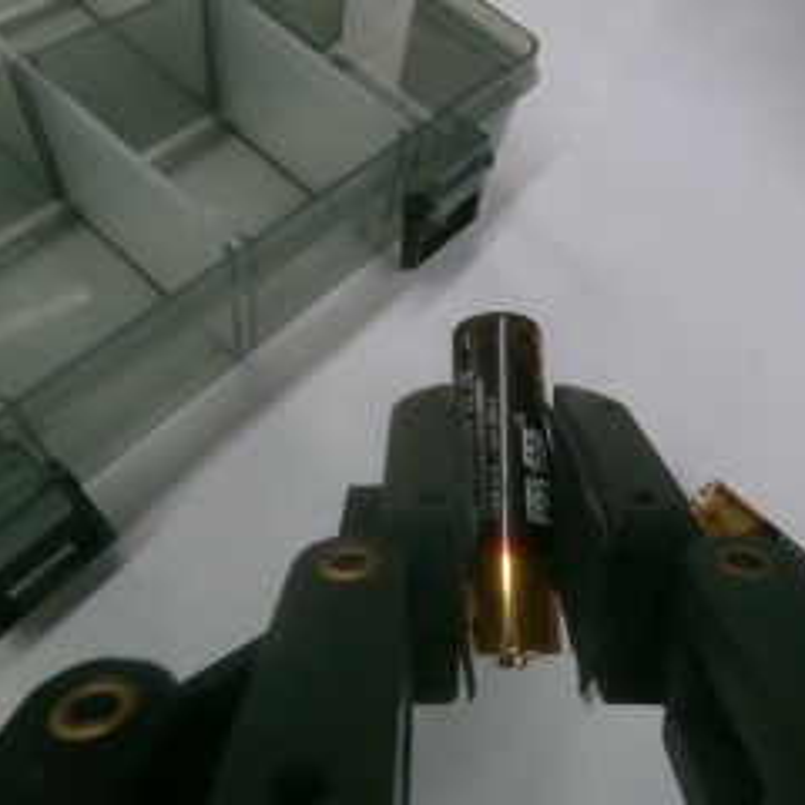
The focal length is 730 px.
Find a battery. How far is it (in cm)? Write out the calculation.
Pixel: (504, 427)
Edges: (497, 313), (519, 664)
Size in pixels = √((519 − 497)² + (664 − 313)²) = 352 px
Physical size ≈ 4.9 cm
Depth = focal length × physical size ÷ size in pixels = 730 × 4.9 ÷ 352 = 10.2 cm
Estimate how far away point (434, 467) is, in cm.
8.4
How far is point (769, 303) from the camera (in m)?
0.216
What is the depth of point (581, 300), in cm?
20.1
